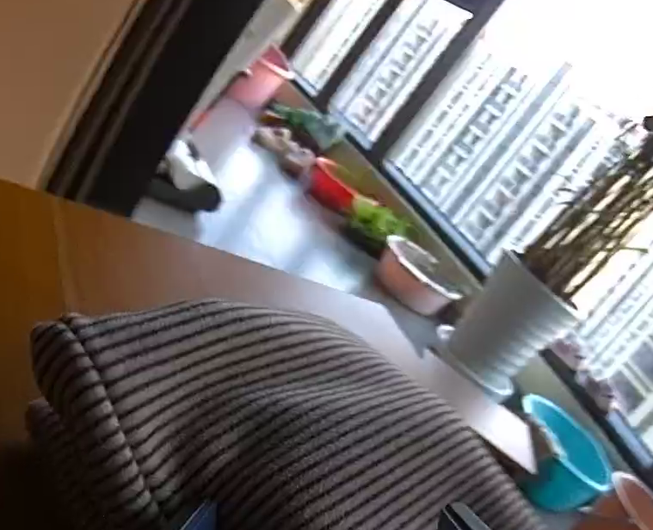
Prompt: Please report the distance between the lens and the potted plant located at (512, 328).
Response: I'd say 186.3 cm.

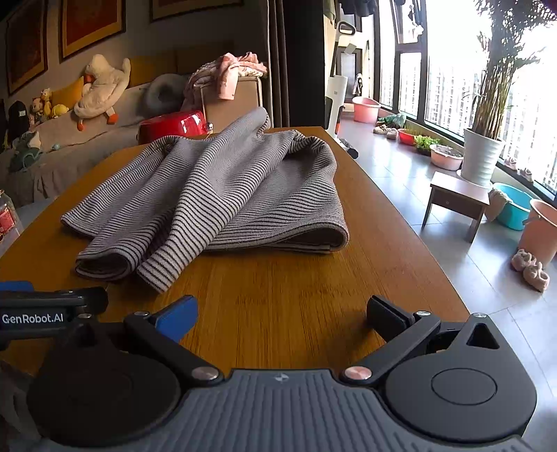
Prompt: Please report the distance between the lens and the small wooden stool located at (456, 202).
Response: I'd say 104.5 cm.

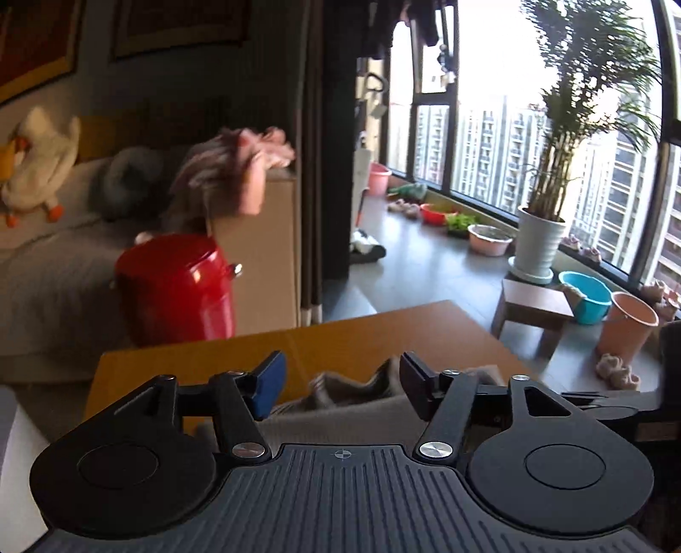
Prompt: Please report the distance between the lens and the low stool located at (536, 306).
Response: I'd say 110.0 cm.

